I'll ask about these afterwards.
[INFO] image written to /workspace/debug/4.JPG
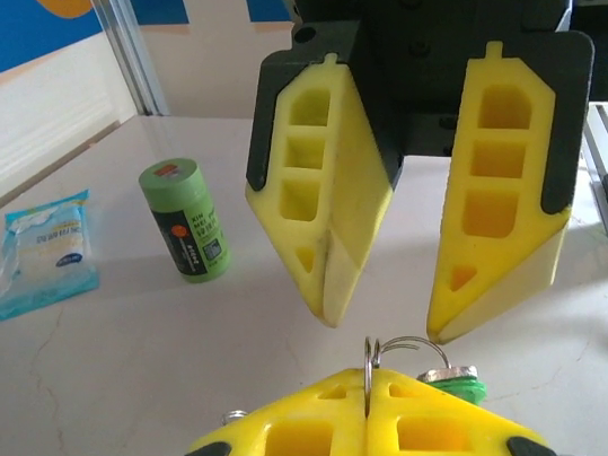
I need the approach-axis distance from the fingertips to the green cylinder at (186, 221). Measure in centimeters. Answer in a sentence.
Looking down the gripper's axis, the fingertips are behind the green cylinder at (186, 221) by 27 centimeters.
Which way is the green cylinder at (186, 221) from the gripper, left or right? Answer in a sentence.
The green cylinder at (186, 221) lies to the gripper's left.
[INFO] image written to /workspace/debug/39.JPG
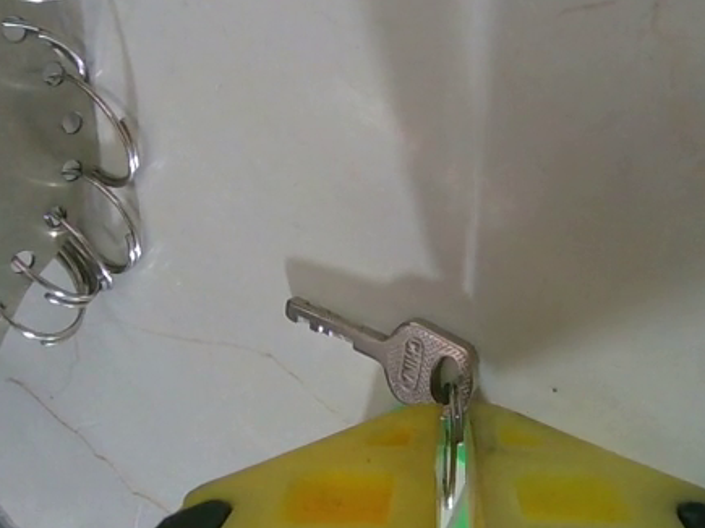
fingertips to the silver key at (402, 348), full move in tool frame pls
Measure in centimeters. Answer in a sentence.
Your fingertips get to the silver key at (402, 348) if you move the hand 1 centimeter left, 1 centimeter up and 1 centimeter forward.
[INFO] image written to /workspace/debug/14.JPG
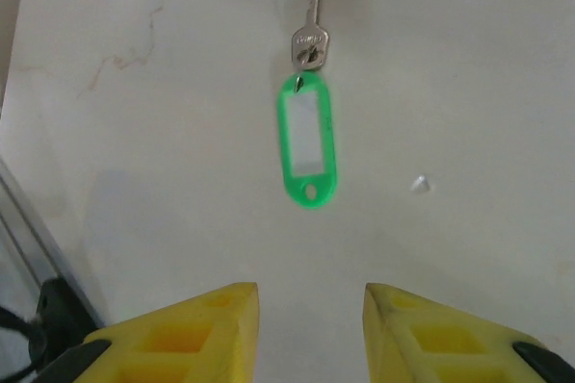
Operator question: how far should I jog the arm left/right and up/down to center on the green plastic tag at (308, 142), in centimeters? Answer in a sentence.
Aiming the tool tip at the green plastic tag at (308, 142) without moving forward requires 0 centimeters left and 2 centimeters up.
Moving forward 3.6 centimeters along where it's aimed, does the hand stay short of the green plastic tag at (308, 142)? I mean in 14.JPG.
Yes.
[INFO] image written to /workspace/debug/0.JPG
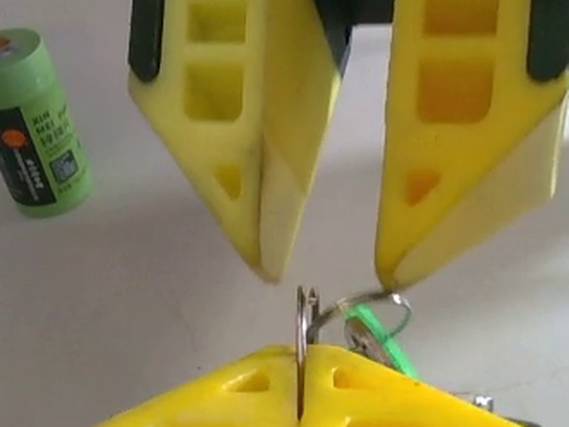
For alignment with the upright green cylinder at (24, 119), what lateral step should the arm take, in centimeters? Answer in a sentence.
To line the gripper up with the upright green cylinder at (24, 119), it needs to move 15 centimeters left.
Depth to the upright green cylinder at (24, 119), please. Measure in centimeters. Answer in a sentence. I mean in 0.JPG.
The upright green cylinder at (24, 119) is at a depth of 38 centimeters.
